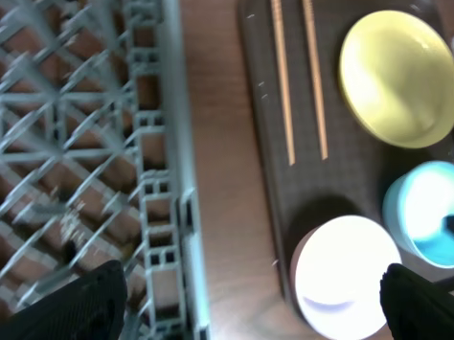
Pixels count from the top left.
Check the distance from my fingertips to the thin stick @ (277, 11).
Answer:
36.2 centimeters
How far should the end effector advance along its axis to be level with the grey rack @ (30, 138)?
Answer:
19.0 centimeters
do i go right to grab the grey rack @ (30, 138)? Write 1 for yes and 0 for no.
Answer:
0
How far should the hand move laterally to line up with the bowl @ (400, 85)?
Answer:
19.4 centimeters to the right
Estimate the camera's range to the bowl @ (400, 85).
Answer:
41.3 centimeters
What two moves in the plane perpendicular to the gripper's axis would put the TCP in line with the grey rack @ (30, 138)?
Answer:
20.2 centimeters to the left, then 2.6 centimeters down
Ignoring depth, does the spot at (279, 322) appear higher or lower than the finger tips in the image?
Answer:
lower
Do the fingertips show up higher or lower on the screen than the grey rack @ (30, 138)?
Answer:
lower
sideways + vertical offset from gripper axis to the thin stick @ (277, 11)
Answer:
2.7 centimeters to the right, then 7.8 centimeters up
